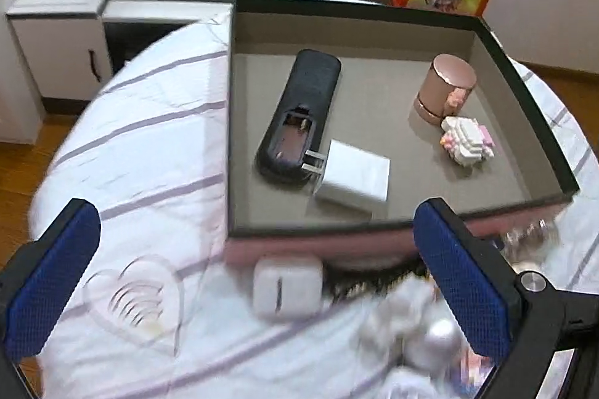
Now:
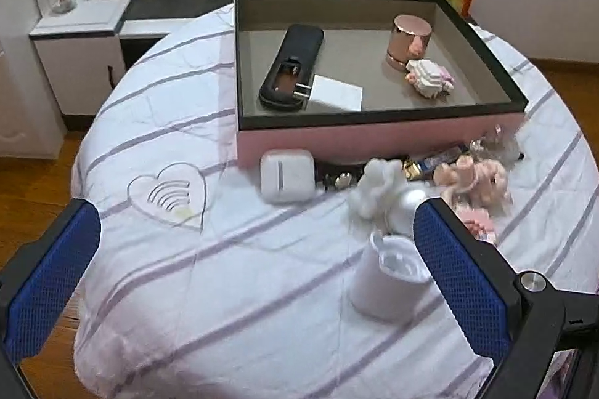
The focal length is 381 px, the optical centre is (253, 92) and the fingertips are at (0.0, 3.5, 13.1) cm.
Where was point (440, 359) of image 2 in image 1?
out of view
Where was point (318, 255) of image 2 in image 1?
[318, 389]
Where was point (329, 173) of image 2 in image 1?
[340, 285]
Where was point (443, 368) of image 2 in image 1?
out of view
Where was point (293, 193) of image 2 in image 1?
[293, 311]
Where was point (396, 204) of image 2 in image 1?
[419, 335]
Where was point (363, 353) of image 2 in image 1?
out of view
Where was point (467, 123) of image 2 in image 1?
[510, 219]
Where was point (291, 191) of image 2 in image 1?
[291, 310]
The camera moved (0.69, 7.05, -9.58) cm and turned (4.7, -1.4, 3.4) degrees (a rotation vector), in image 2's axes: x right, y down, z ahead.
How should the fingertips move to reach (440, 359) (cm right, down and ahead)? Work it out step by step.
Match in image 1: out of view, so can't triangulate
Depth ≈ 18.4 cm
Right of the camera ≈ 12.5 cm
Down from the camera ≈ 17.9 cm
From the fingertips = (right, down, depth) − fingertips = (12.5, 17.9, 18.4) − (0.0, 3.5, 13.1) = (12.5, 14.4, 5.3) cm
Between the fingers? no
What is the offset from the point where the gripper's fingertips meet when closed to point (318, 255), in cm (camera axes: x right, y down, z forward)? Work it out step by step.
Match in image 1: (318, 389)
Lens distortion: too large to triangulate
Depth ≈ 25.5 cm
Right of the camera ≈ 4.7 cm
Down from the camera ≈ 11.9 cm
From the fingertips = (right, down, depth) − fingertips = (4.7, 11.9, 25.5) − (0.0, 3.5, 13.1) = (4.7, 8.4, 12.4) cm
Between the fingers? no
